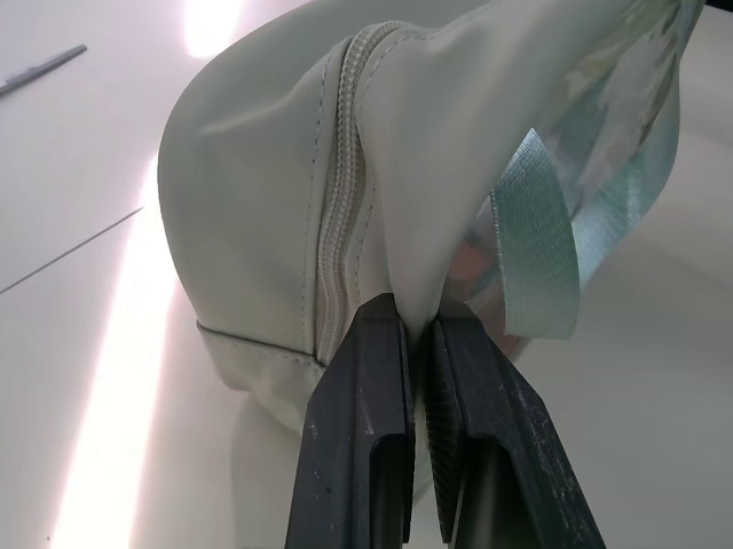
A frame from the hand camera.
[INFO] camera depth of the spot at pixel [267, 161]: 10.5 centimeters
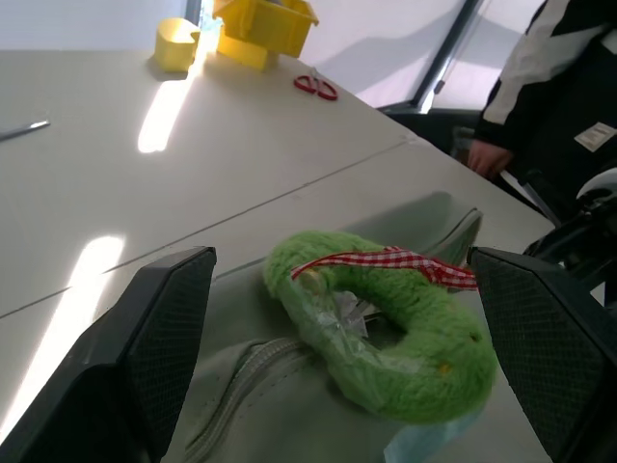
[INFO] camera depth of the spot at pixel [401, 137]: 74.0 centimeters
